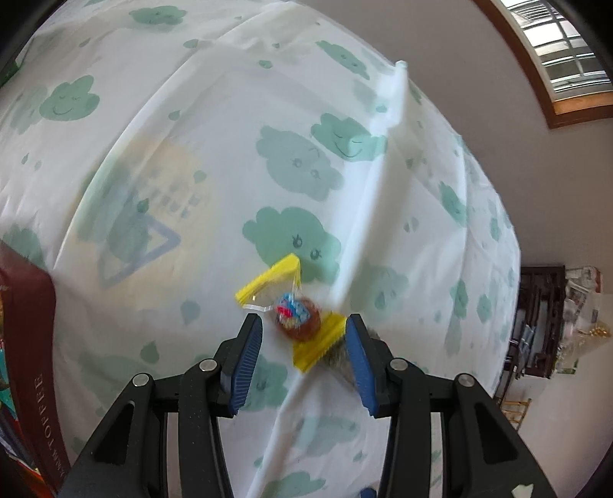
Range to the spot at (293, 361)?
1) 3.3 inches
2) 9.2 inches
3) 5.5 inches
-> 3)
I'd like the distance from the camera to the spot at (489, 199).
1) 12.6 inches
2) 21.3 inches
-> 1)
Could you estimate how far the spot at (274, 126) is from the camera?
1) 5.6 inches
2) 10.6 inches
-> 1)
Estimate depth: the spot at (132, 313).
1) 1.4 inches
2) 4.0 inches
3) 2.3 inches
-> 2)
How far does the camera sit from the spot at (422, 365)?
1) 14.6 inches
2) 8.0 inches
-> 2)
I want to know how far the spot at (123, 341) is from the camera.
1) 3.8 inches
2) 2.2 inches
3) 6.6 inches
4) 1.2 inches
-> 1)
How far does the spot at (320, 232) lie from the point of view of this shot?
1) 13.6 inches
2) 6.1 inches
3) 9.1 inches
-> 2)
